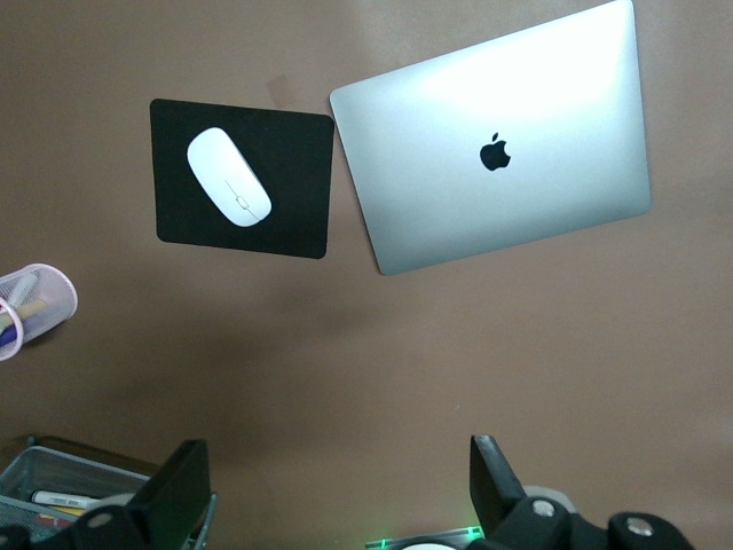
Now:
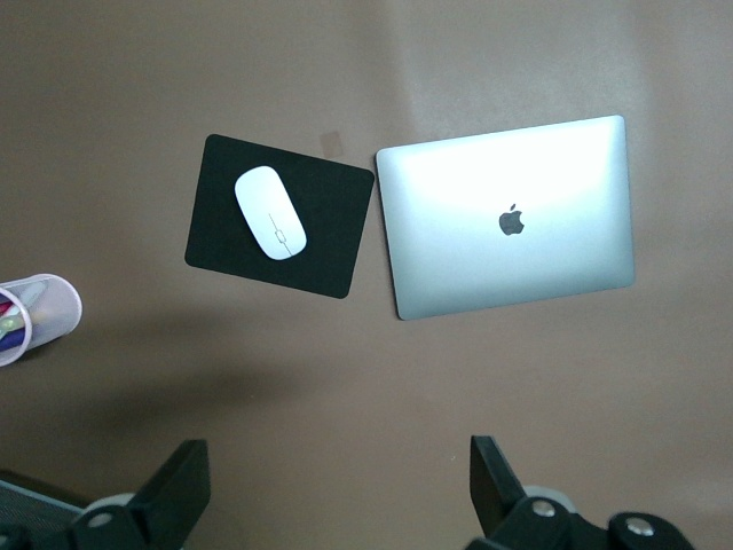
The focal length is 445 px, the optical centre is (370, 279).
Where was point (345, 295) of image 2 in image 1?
[322, 254]
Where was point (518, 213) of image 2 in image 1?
[502, 144]
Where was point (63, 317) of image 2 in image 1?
[61, 303]
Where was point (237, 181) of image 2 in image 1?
[188, 149]
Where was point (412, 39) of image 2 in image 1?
out of view
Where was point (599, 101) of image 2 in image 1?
out of view
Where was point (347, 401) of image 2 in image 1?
[341, 360]
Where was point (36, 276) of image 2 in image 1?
[26, 268]
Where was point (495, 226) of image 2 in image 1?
[476, 161]
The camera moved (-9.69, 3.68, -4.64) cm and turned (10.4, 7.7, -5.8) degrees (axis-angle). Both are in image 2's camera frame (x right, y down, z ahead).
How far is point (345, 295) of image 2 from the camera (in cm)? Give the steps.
In image 1: (322, 254)
Lens distortion: small
Corrected for the turn = (322, 254) rotated by (-10.4, -7.7, 5.8) degrees = (258, 327)
Parallax in x = 258 - 345 = -87 px
Pixels from centre = 258 - 370 = -112 px
Depth = (focal length * move right - pixels from centre * move ahead) / parallax = (445 * (-9.69) - (-112) * (-4.64)) / (-87) = (-4312.05 - 519.68) / (-87) = -4831.73 / (-87) = 55.5 cm
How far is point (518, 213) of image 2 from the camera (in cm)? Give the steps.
In image 1: (502, 144)
Lens distortion: small
Corrected for the turn = (502, 144) rotated by (-10.4, -7.7, 5.8) degrees = (444, 241)
Parallax in x = 444 - 518 = -74 px
Pixels from centre = 444 - 370 = 74 px
Depth = (focal length * move right - pixels from centre * move ahead) / parallax = (445 * (-9.69) - 74 * (-4.64)) / (-74) = (-4312.05 - (-343.36)) / (-74) = -3968.69 / (-74) = 53.6 cm
